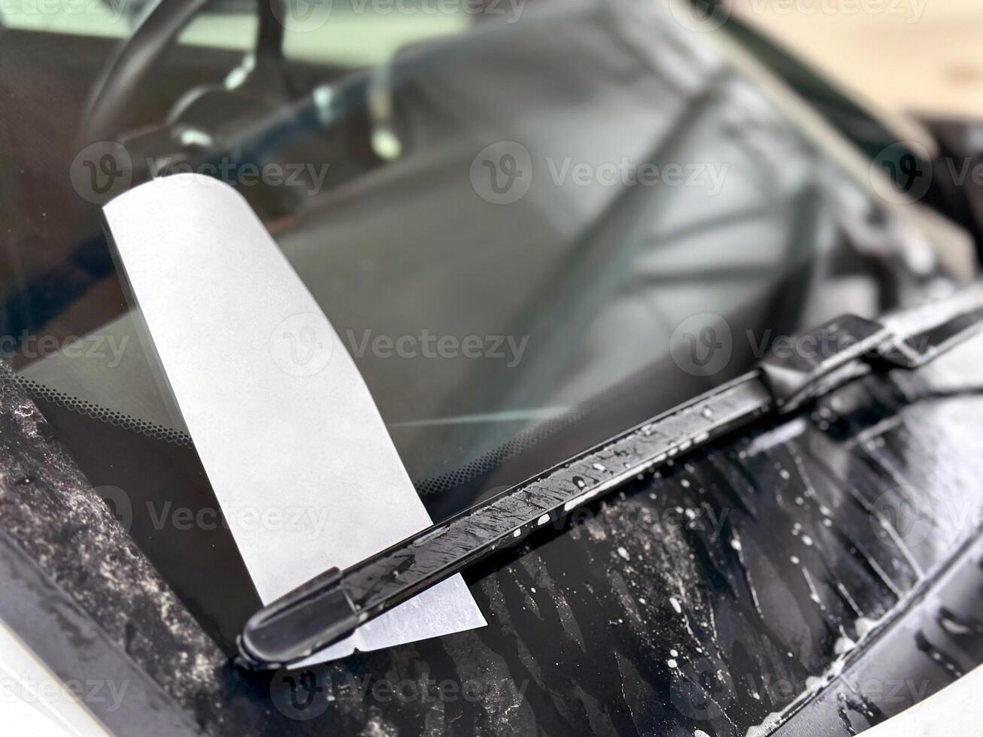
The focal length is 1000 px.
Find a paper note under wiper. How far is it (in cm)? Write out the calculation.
Location: (269, 403)
Edge pixels: (147, 183), (407, 638)
Size in the image = √((407 - 147)² + (638 - 183)²) = 524 px
Physical size ≈ 18.0 cm
Depth = focal length × physical size / size in the image = 1000 × 18.0 / 524 = 34.4 cm
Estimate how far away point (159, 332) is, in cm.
34.3
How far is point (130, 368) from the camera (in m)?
0.340
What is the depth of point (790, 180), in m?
0.508
